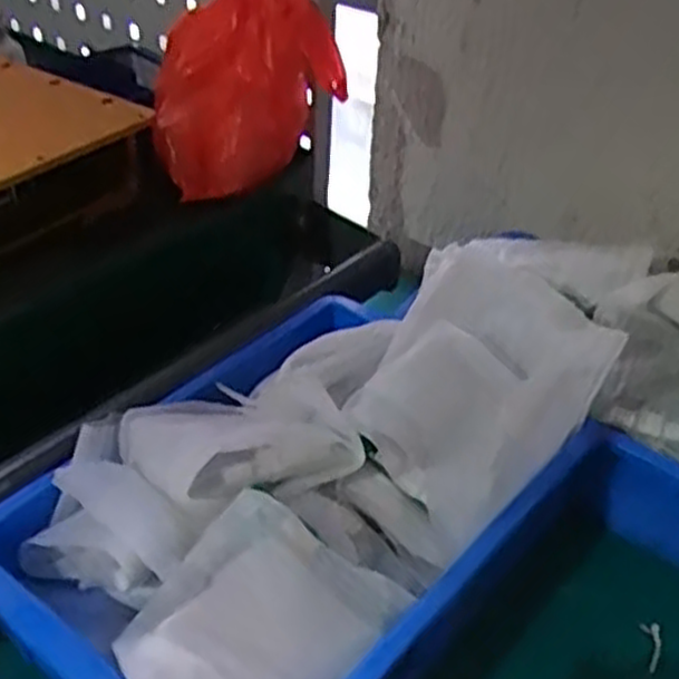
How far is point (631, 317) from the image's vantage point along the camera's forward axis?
0.524m

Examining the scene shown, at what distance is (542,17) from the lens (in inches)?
23.52

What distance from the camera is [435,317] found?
50.7 centimetres

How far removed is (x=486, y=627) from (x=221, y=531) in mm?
168

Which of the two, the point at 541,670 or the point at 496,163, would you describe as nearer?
the point at 541,670

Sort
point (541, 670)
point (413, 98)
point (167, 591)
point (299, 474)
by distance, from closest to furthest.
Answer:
point (167, 591)
point (299, 474)
point (541, 670)
point (413, 98)

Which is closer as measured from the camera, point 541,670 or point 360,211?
point 541,670

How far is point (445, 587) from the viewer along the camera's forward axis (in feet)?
1.305

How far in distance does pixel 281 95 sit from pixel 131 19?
0.233 metres

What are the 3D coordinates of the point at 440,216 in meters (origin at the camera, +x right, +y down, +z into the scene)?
(0.083, -0.100, 0.716)

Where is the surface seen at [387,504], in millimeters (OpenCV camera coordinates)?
(24, 83, 440)

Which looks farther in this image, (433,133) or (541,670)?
(433,133)

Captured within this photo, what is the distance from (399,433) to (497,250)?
19.7 cm

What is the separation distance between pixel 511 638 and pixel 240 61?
0.390m

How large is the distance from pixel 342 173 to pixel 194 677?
491 mm

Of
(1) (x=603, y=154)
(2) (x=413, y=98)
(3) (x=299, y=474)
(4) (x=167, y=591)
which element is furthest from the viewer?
(2) (x=413, y=98)

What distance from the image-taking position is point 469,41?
626 millimetres

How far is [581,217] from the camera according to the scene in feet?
2.104

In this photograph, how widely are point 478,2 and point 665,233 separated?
0.666 ft

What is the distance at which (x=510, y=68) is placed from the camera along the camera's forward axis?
623 mm

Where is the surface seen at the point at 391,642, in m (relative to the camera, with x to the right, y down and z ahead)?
(0.022, 0.130, 0.376)

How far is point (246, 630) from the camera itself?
0.363m

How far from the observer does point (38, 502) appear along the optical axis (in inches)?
17.28
